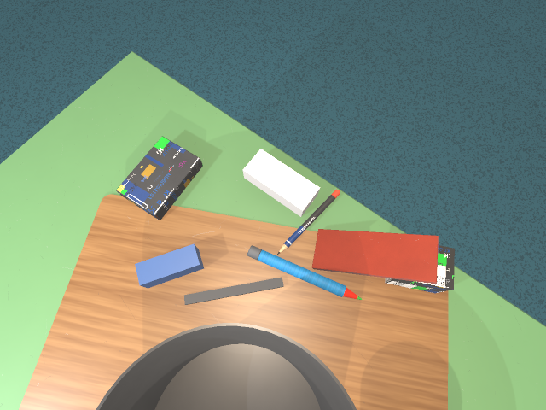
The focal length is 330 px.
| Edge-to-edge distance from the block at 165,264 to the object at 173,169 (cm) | 5.2 |
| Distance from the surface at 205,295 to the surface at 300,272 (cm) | 11.5 |
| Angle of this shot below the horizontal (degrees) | 70 |
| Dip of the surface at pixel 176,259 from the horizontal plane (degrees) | 0 |
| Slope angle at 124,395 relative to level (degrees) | 81 |
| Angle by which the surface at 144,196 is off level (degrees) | 0 |
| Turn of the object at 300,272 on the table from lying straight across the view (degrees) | 24 |
